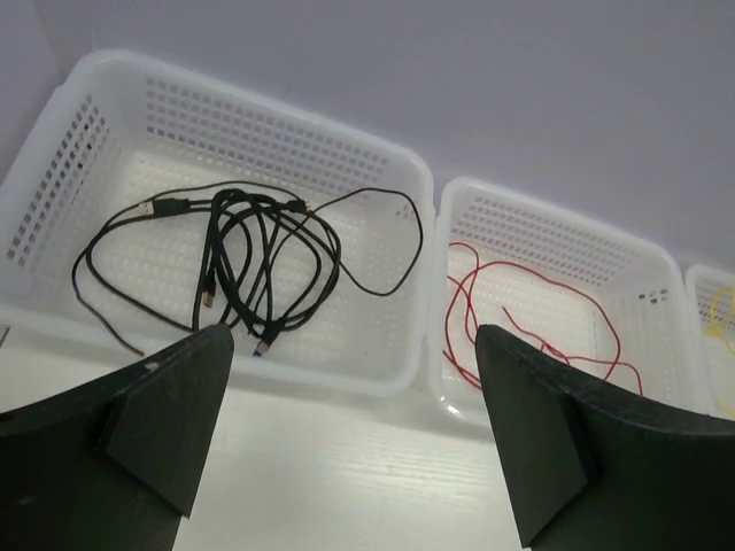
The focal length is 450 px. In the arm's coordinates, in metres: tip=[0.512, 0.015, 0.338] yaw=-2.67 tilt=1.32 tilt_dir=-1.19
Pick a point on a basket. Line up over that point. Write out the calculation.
Basket: at (136, 126)
Spot straight below the gripper: (248, 425)
Error right in the image ~ -0.147 m
Error up in the image ~ 0.280 m
Image right, in the arm's axes = (cos(yaw), sin(yaw)) = (cos(-2.67), sin(-2.67)) = (-0.891, -0.454)
Image up, in the arm's axes = (-sin(yaw), cos(yaw)) = (0.454, -0.891)
Move = error right * image right + error up * image up = -0.147 * (-0.891, -0.454) + 0.280 * (0.454, -0.891) = (0.258, -0.183) m
Goal = tip + move = (0.512, 0.015) + (0.258, -0.183) = (0.770, -0.168) m
Distance to move = sqrt(0.258**2 + (-0.183)**2) = 0.316 m
Lined up to begin with (within 0.02 m)? 0.316 >= 0.02, so no
